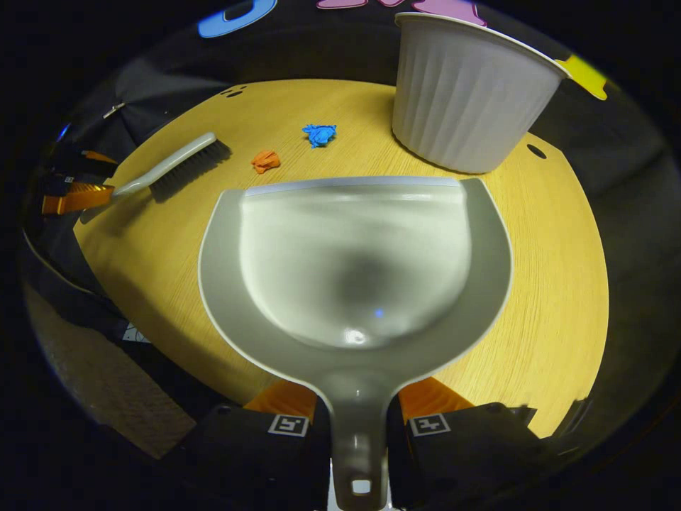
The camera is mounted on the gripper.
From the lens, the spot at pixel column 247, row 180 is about 28.1 cm away.
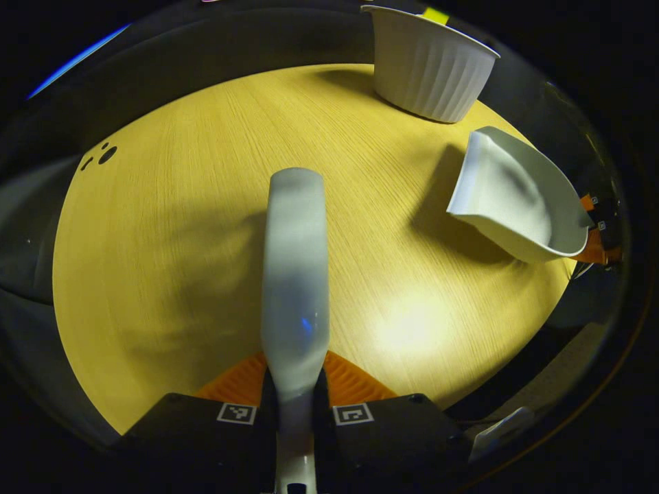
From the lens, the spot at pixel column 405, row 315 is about 18.6 cm away.
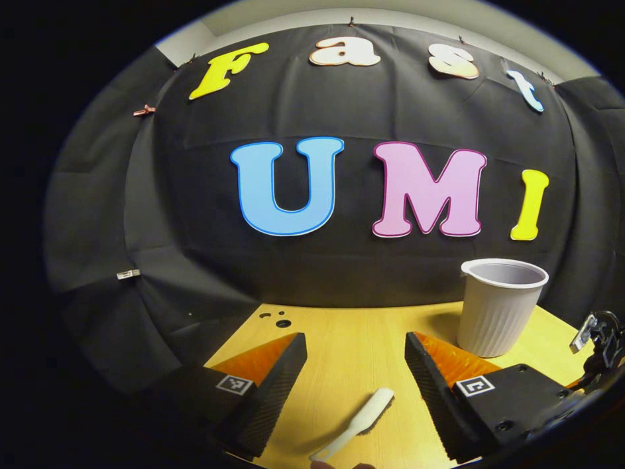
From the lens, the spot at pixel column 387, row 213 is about 56.8 cm away.
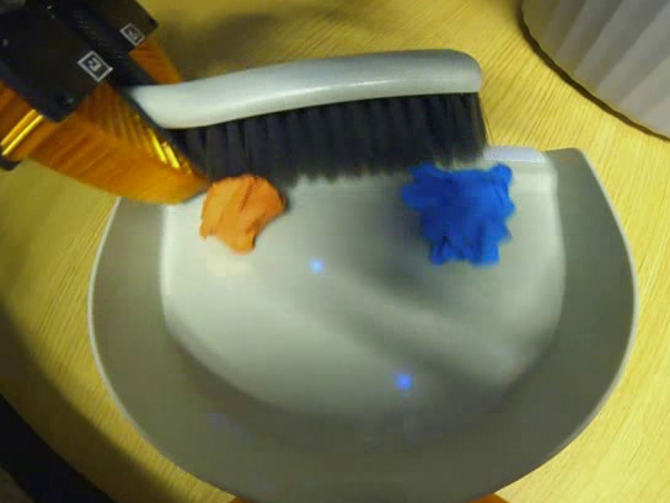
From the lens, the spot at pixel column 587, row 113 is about 19.9 cm away.
